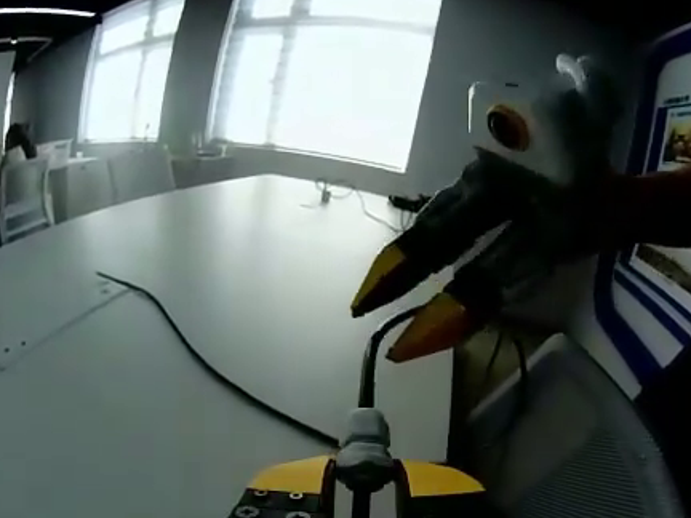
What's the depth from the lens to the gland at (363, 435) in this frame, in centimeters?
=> 11.2cm, roughly.
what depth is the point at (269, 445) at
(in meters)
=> About 0.300m.
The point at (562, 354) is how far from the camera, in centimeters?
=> It's 29.4cm away.
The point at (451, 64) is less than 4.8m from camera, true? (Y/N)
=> Y
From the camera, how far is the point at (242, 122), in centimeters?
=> The point at (242, 122) sits about 268.1cm away.
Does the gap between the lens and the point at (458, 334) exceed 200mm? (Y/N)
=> N
